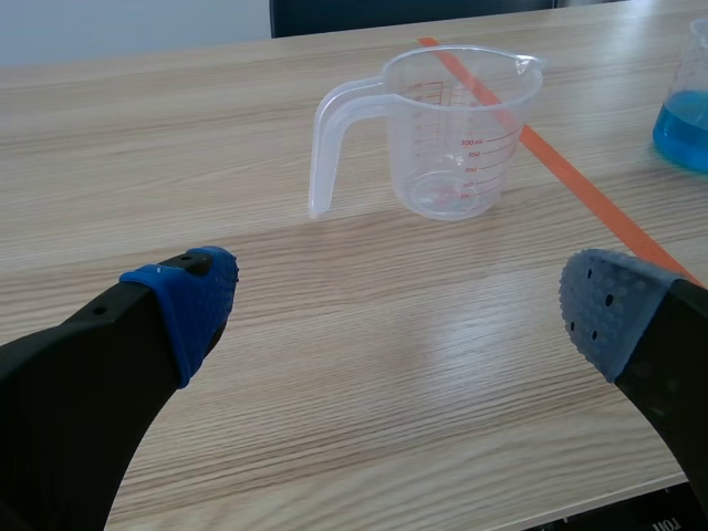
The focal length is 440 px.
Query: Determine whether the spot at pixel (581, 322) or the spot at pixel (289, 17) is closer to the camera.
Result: The spot at pixel (581, 322)
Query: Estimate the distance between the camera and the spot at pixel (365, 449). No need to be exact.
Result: 189 mm
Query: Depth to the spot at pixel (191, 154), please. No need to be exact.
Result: 367 mm
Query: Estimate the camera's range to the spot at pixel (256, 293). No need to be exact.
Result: 255 mm
